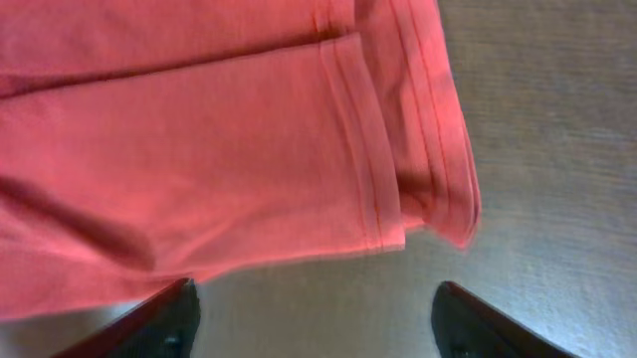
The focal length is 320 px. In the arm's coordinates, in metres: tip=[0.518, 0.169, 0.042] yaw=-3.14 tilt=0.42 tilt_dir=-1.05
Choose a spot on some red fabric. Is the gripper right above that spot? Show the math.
Red fabric: pixel (233, 137)
Going straight down, the gripper lands at: (337, 253)
Error right in the image ≈ -0.047 m
Error up in the image ≈ 0.049 m
Image right, in the arm's axes = (cos(yaw), sin(yaw)) = (cos(-3.14), sin(-3.14)) = (-1.000, -0.002)
Image up, in the arm's axes = (-sin(yaw), cos(yaw)) = (0.002, -1.000)
Move = error right × image right + error up × image up = -0.047 × (-1.000, -0.002) + 0.049 × (0.002, -1.000) = (0.047, -0.049) m
Goal = tip + move = (0.518, 0.169) + (0.047, -0.049) = (0.565, 0.120) m
Distance to move = √(0.047² + (-0.049)²) = 0.068 m
Lined up (within 0.02 m)? 0.068 ≥ 0.02, so no
